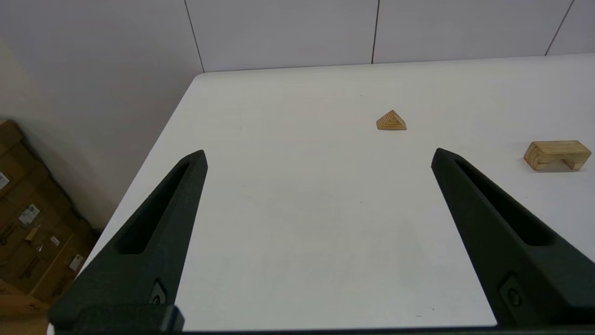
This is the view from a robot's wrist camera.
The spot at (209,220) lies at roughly 15 inches from the camera.
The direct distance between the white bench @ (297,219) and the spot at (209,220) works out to 4 inches.
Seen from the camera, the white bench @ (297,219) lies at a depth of 14 inches.
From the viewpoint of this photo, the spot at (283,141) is 19 inches away.
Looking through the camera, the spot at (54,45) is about 26 inches away.
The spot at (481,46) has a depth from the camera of 27 inches.
